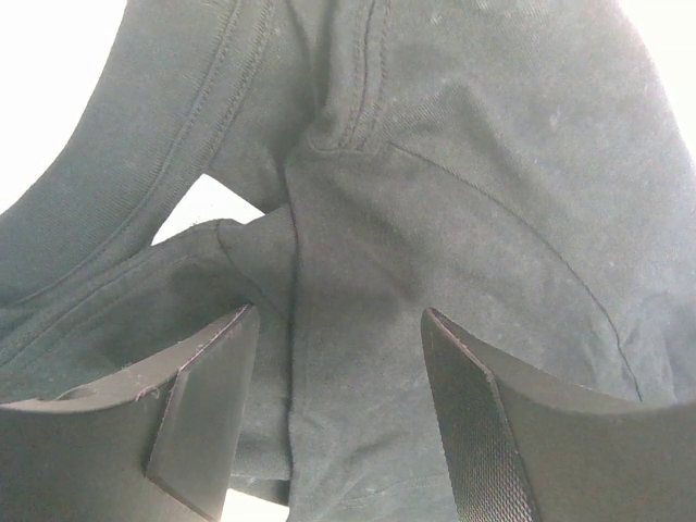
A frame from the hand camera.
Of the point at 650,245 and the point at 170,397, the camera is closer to the point at 170,397.
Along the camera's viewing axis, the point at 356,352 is 15.9cm out.
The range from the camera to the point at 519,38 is 12.6cm.
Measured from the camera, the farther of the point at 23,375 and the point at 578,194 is the point at 578,194.
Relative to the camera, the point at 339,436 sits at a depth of 18.1cm.
